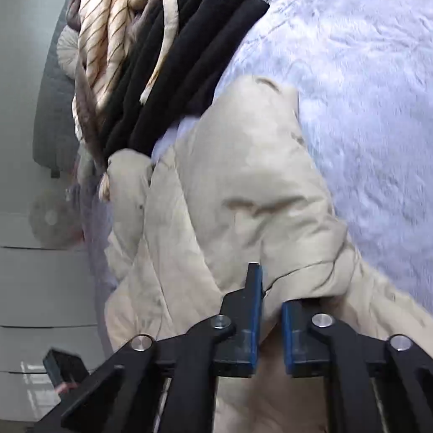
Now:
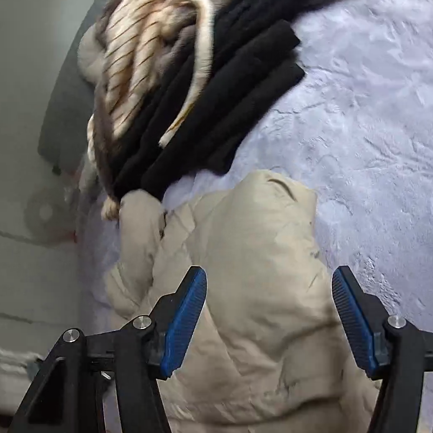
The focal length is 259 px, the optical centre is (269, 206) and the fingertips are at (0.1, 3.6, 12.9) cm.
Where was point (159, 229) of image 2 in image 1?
[147, 179]
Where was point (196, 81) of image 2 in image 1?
[167, 34]
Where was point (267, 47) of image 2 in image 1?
out of view
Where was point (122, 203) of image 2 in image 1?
[109, 162]
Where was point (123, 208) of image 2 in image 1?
[110, 166]
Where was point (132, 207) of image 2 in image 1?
[119, 163]
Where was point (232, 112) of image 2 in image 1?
[204, 53]
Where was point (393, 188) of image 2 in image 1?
[365, 70]
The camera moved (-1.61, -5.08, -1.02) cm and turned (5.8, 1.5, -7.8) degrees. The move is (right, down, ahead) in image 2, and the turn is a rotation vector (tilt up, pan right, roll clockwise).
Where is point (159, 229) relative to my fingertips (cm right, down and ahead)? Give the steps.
In image 1: (147, 179)
Lens distortion: too large to triangulate
Depth ≈ 29.2 cm
Right of the camera ≈ -13.3 cm
Down from the camera ≈ 2.8 cm
From the fingertips = (right, down, depth) - fingertips = (-13.3, 2.8, 29.2) - (0.1, 3.6, 12.9) = (-13.4, -0.8, 16.3) cm
Is that point where the fingertips would close? no
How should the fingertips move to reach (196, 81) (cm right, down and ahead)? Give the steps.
In image 1: (167, 34)
Lens distortion: too large to triangulate
Depth ≈ 27.2 cm
Right of the camera ≈ -8.5 cm
Down from the camera ≈ -14.8 cm
From the fingertips = (right, down, depth) - fingertips = (-8.5, -14.8, 27.2) - (0.1, 3.6, 12.9) = (-8.6, -18.4, 14.3) cm
Is that point where the fingertips would close? no
